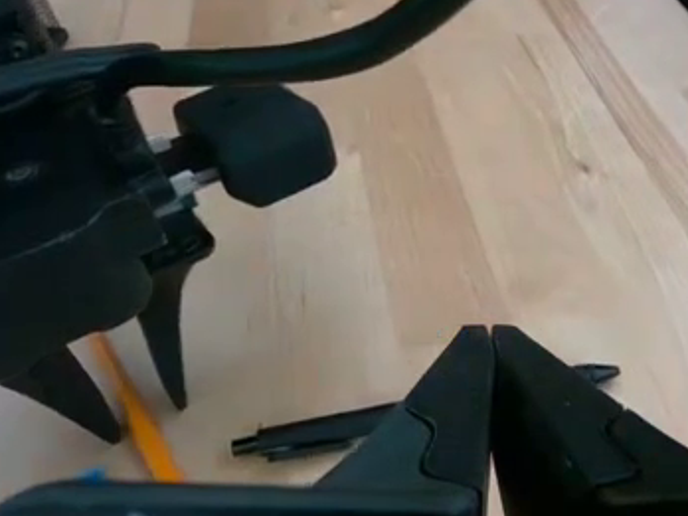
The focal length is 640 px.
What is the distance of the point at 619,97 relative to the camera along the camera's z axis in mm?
349

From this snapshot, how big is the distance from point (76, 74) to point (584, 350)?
0.20 metres

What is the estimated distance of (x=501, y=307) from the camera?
10.54 inches

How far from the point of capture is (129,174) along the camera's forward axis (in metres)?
0.16

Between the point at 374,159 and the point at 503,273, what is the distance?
97 mm

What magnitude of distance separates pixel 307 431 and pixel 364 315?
5.8 cm

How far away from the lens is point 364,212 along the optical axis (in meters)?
0.31

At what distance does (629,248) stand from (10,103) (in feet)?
0.80

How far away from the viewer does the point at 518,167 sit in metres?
0.32

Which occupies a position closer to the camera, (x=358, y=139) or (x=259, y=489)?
(x=259, y=489)

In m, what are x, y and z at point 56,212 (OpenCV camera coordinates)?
(-0.061, -0.010, 0.144)

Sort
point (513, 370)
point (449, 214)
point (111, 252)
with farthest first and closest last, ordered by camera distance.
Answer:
point (449, 214) → point (111, 252) → point (513, 370)

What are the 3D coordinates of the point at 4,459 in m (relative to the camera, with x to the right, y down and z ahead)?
(-0.124, 0.074, 0.250)

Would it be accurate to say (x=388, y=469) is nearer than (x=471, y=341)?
Yes

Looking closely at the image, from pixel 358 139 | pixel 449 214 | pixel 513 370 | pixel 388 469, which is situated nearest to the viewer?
pixel 388 469

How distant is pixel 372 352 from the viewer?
261 mm

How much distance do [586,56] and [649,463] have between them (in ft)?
1.21

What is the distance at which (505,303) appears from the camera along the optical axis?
0.882 feet

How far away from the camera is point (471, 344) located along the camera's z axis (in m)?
0.10

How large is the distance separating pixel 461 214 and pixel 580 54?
15.6 cm

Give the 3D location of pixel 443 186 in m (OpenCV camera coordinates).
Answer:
(0.050, -0.036, 0.317)

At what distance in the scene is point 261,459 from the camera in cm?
23.7

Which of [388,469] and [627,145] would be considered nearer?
[388,469]
